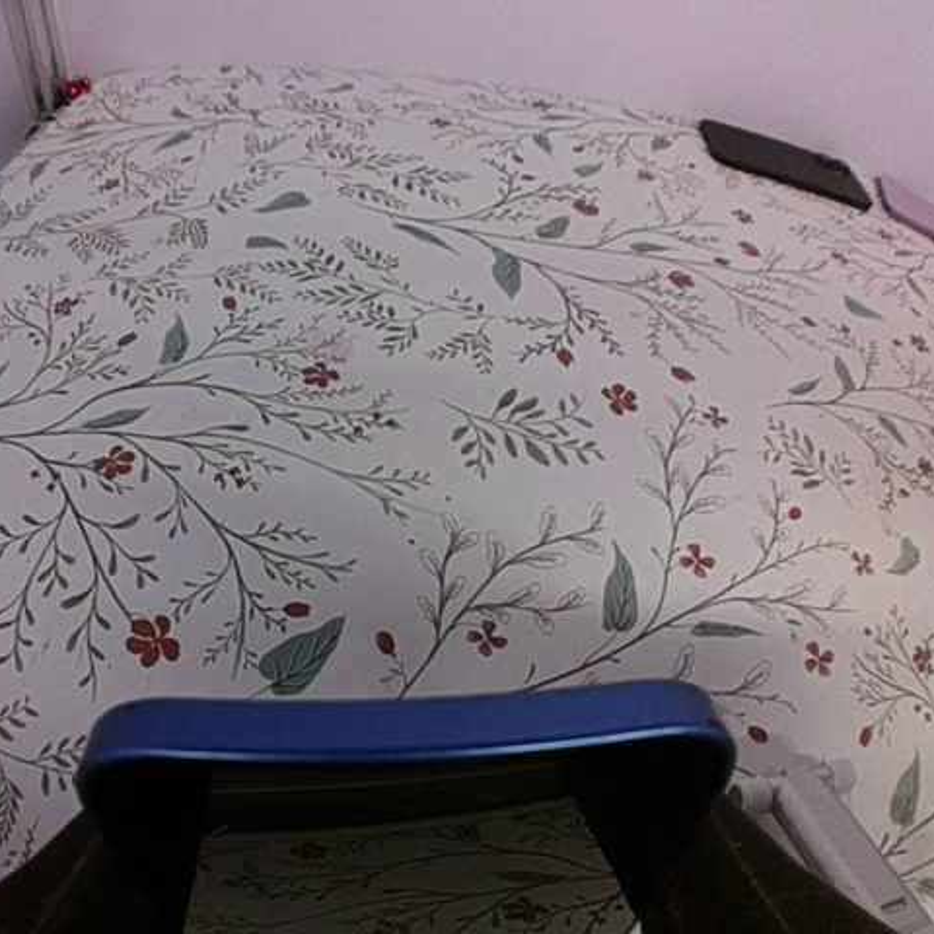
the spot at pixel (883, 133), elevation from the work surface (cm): 4.6
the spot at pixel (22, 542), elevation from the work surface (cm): 0.0
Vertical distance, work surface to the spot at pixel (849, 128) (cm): 3.8
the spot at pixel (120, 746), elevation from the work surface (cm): 14.3
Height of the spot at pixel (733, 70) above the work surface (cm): 5.4
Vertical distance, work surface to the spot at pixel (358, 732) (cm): 14.2
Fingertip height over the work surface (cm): 9.7
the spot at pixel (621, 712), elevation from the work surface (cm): 14.2
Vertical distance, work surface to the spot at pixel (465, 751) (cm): 14.2
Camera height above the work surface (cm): 20.3
